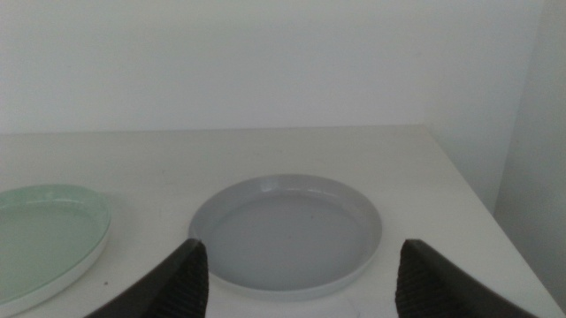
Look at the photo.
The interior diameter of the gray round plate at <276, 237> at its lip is 0.173 m.
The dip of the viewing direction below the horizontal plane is 26°.
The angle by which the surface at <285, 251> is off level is 0°.
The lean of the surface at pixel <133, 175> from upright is 90°.
